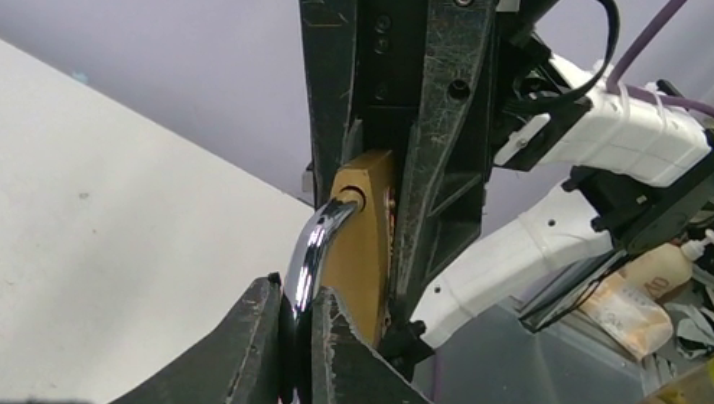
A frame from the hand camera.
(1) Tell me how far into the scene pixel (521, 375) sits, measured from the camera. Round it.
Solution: 34 in.
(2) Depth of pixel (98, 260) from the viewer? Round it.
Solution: 26 in.
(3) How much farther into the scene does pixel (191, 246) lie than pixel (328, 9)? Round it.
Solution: 20 in.
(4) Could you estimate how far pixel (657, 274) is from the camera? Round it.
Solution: 44 in.
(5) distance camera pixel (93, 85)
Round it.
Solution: 35 in.
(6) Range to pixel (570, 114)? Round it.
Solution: 15 in.
